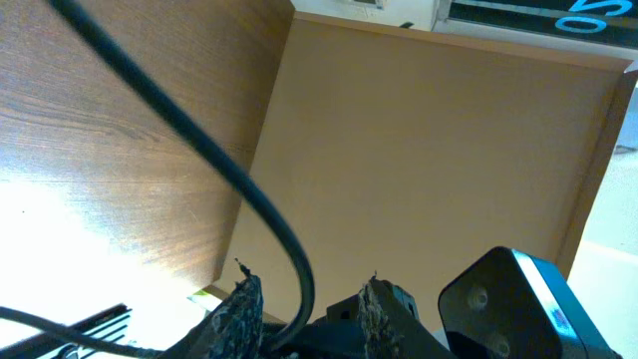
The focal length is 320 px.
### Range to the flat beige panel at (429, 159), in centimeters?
78.6 cm

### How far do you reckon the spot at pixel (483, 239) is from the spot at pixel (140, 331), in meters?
0.784 m

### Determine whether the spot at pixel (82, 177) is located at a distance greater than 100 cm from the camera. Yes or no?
No

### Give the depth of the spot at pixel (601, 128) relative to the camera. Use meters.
0.690 m

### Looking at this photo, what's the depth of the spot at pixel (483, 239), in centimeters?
75.0 cm

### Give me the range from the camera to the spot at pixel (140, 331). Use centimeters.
67.4 cm

